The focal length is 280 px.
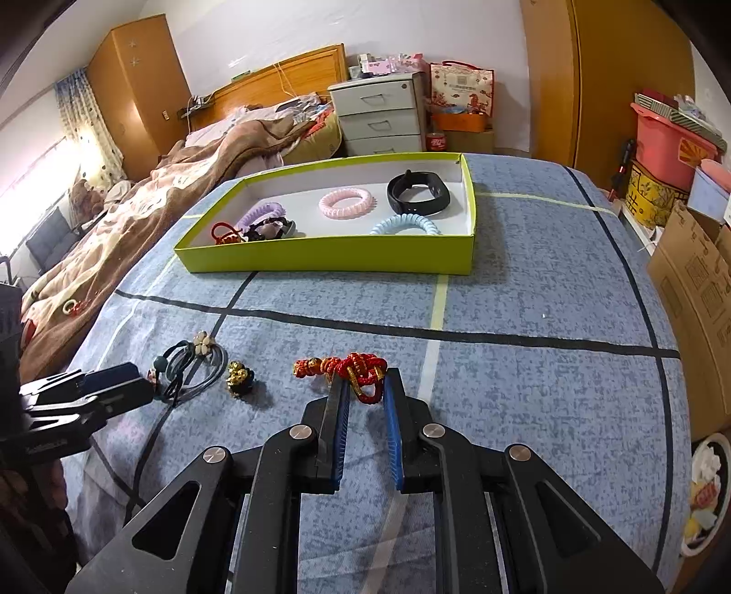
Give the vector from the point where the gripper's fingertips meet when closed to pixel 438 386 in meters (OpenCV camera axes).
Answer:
(0.036, 0.003, 0.003)

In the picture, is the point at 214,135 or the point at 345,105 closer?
the point at 345,105

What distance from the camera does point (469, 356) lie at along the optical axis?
0.139 metres

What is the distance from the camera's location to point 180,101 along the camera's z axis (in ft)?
4.807

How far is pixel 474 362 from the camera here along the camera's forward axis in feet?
0.446

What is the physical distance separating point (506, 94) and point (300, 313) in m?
1.722

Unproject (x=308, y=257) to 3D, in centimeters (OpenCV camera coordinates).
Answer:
(-3.9, -3.6, 19.7)

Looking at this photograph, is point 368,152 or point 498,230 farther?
point 368,152

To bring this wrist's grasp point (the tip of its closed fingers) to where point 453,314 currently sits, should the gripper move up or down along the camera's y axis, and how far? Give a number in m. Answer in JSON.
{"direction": "up", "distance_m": 0.032}

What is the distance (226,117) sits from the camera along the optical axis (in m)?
1.467

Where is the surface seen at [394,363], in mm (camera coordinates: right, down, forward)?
(17, 30, 146)

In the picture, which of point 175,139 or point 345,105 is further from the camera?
point 175,139

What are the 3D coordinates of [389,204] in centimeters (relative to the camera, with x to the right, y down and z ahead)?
(2.4, -9.5, 24.9)

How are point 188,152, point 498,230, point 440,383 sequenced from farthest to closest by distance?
point 188,152 > point 498,230 > point 440,383

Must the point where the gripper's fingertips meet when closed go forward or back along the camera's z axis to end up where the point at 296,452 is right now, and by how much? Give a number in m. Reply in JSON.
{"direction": "back", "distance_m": 0.062}

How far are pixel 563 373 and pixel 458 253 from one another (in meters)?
0.094

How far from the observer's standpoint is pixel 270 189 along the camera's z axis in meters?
0.322

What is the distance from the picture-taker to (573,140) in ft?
2.008

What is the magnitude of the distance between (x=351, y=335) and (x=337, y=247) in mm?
60

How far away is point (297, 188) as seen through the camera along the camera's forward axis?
0.313 meters

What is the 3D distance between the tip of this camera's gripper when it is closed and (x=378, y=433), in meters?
0.024

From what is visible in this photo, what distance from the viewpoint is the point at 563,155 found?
2.357 ft

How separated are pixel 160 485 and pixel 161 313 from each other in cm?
16.5

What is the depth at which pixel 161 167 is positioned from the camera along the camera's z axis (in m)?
1.423

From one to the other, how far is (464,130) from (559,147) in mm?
584

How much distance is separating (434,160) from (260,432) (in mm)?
278

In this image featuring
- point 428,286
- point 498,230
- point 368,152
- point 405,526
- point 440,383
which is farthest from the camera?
point 368,152
